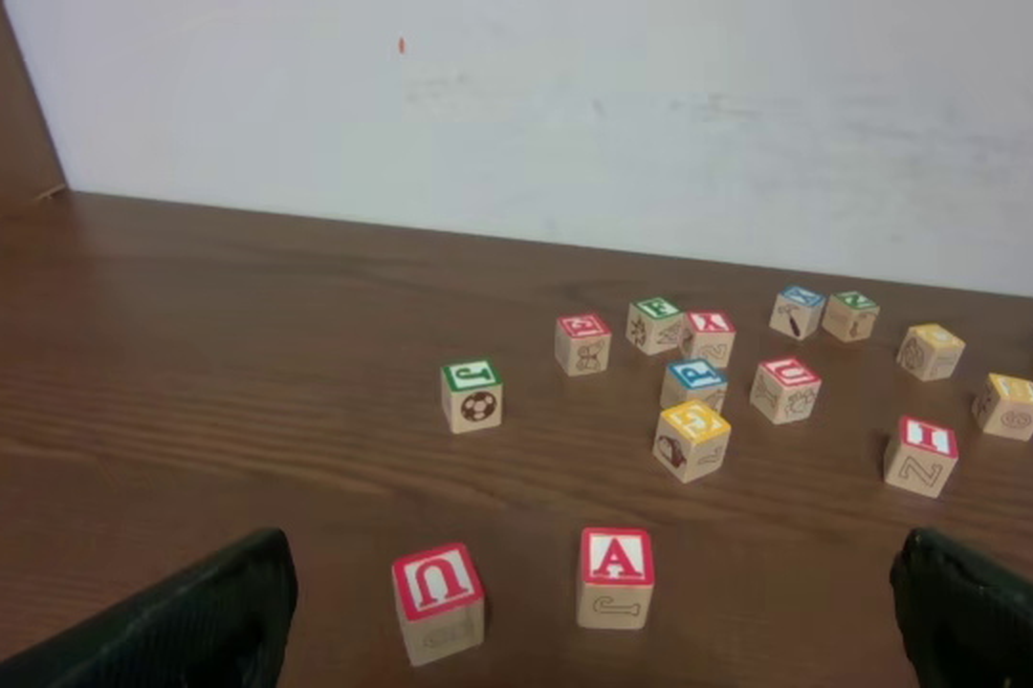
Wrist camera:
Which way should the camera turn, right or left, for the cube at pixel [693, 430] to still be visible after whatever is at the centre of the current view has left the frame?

right

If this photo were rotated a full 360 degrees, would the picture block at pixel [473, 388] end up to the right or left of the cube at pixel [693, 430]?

left

